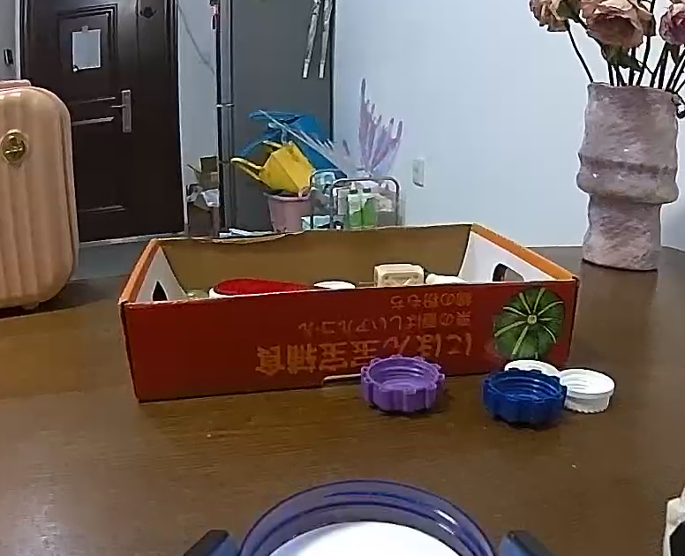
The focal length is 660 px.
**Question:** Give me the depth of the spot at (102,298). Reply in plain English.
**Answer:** It's roughly 687 mm from the lens.

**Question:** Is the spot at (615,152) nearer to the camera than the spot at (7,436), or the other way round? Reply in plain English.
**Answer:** The spot at (7,436) sits closer.

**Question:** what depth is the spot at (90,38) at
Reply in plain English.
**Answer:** 4348 mm or so.

